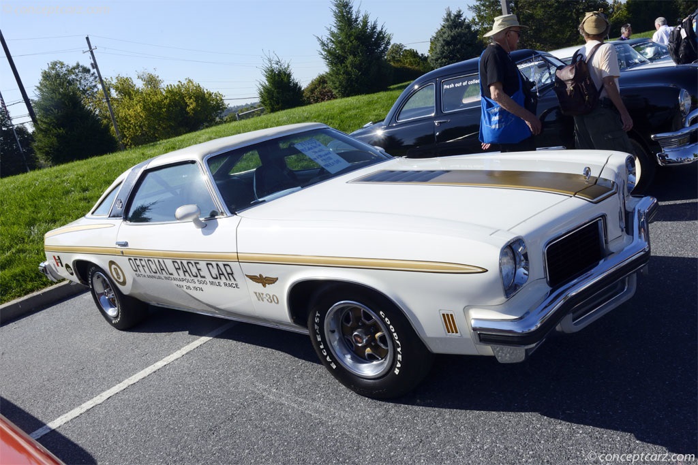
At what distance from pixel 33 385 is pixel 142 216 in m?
1.47

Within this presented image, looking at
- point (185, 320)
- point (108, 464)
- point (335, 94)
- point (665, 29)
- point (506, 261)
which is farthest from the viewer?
point (335, 94)

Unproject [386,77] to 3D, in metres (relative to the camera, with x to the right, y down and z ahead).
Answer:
(1.94, -8.09, 29.16)

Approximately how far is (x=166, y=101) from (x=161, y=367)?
5781 cm

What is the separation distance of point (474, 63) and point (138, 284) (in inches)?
174

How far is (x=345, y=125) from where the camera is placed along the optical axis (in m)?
14.4

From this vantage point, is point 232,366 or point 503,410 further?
point 232,366

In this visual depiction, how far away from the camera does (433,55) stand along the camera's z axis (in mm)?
30984

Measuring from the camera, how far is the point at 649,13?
4078cm

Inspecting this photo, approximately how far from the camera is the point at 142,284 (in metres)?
4.18

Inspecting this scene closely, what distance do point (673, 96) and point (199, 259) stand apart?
4.59m

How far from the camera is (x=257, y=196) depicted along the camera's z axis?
3670 mm

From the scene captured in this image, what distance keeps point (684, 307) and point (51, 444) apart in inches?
150

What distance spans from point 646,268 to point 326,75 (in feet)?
91.0

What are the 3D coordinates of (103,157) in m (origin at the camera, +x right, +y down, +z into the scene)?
(-6.94, -2.12, 15.73)

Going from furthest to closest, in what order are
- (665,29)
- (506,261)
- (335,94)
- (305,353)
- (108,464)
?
1. (335,94)
2. (665,29)
3. (305,353)
4. (108,464)
5. (506,261)

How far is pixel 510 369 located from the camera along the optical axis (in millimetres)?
3057

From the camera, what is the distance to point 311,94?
35438 millimetres

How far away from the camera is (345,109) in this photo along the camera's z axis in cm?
1656

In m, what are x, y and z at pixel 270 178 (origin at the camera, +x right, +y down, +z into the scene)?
(-0.53, -0.37, 3.82)

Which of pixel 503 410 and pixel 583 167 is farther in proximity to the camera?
pixel 583 167

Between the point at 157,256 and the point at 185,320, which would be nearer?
the point at 157,256

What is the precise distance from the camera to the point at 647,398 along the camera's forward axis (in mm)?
2562
